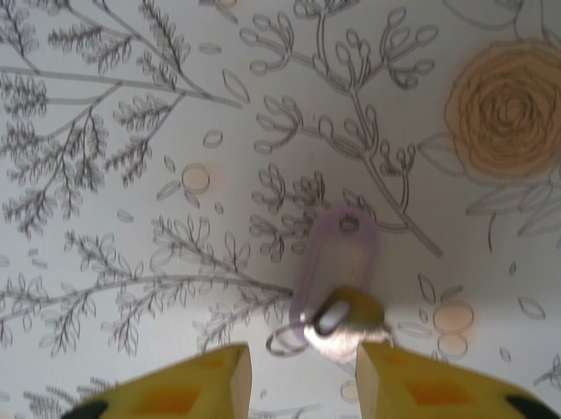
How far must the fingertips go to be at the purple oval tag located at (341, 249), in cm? approx. 3.6 centimeters
